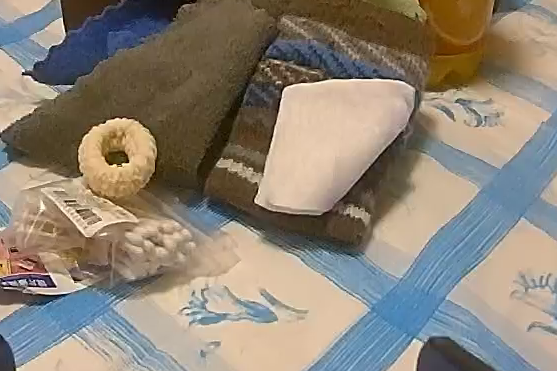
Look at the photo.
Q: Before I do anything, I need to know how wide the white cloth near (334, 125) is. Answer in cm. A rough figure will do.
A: 5 centimeters
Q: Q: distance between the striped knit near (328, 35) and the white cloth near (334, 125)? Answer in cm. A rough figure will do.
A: 7 centimeters
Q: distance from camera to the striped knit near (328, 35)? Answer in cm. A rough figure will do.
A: 41 centimeters
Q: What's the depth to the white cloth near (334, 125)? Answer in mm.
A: 374 millimeters
